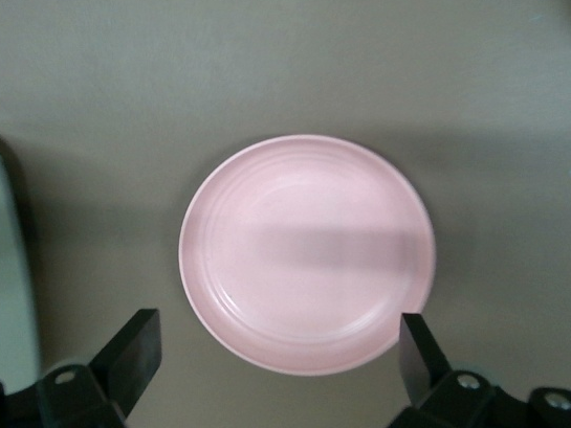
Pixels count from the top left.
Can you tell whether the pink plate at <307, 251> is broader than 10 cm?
yes
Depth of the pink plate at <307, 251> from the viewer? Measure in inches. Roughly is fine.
13
